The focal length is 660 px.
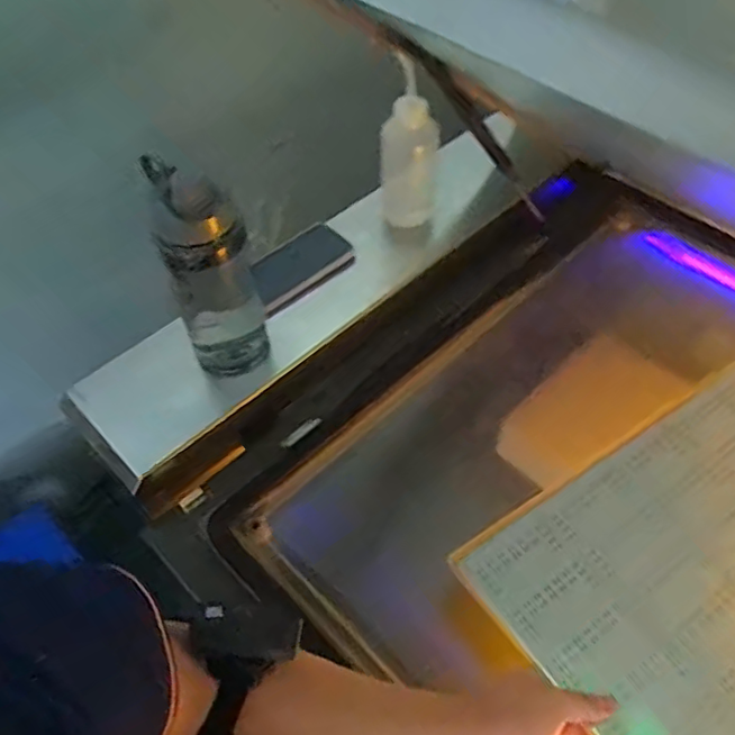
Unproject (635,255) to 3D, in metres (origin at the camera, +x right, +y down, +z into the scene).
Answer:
(0.379, -0.158, 0.933)

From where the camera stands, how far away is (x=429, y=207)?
89.1 cm

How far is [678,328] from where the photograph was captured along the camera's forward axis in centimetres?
96.0

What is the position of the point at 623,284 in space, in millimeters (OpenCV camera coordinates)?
(357, -115, 922)

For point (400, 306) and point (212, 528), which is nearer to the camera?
point (212, 528)

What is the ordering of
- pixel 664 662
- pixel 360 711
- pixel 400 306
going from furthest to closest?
pixel 400 306
pixel 664 662
pixel 360 711

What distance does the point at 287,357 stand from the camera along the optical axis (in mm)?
758

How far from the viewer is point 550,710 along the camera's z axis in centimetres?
50.1

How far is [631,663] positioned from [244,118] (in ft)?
2.155

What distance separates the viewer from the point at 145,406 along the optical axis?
29.00 inches

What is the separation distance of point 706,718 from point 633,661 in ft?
0.212

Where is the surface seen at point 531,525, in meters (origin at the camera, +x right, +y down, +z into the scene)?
(0.157, 0.152, 0.635)

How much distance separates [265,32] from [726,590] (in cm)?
66.1

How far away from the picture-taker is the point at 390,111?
2.643ft

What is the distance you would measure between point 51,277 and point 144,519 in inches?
11.73

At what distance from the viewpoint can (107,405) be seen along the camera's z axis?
0.750m

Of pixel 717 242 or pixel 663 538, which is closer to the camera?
pixel 663 538

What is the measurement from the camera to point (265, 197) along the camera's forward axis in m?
0.863

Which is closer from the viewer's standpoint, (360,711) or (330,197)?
(360,711)

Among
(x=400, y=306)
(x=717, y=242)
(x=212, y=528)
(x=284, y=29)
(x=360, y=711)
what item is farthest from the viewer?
(x=717, y=242)

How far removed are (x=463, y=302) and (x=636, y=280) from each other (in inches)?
10.75

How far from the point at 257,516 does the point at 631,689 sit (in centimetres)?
38.0

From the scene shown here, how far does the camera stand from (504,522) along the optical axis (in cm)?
64.5
